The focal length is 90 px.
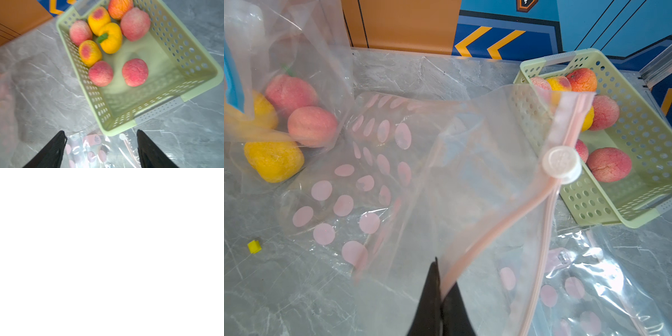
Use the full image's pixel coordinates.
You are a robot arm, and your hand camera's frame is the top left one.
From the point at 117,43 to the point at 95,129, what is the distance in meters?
0.226

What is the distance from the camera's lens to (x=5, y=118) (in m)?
0.346

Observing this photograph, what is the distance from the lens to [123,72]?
219 millimetres

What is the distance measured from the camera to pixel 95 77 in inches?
8.50

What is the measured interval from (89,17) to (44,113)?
0.325 metres

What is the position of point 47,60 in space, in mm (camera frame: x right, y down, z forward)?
(-244, -84, 326)

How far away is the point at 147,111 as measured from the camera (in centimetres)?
17.4

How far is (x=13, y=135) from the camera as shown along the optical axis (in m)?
0.330

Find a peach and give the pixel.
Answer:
(134,72)

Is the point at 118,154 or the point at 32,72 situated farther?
the point at 32,72

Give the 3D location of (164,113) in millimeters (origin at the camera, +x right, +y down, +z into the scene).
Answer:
(122, 66, 241)

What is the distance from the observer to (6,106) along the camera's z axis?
352mm

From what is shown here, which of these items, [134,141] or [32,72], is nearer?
[134,141]

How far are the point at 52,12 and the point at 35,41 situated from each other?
0.131m

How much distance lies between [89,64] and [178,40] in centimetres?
19.4

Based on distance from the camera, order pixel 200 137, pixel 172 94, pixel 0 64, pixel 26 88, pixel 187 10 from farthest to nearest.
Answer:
pixel 0 64 > pixel 26 88 > pixel 187 10 > pixel 200 137 > pixel 172 94

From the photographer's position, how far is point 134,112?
8.20 inches

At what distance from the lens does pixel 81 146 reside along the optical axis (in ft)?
0.894

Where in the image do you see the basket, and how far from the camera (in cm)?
(204, 81), 16.0 cm
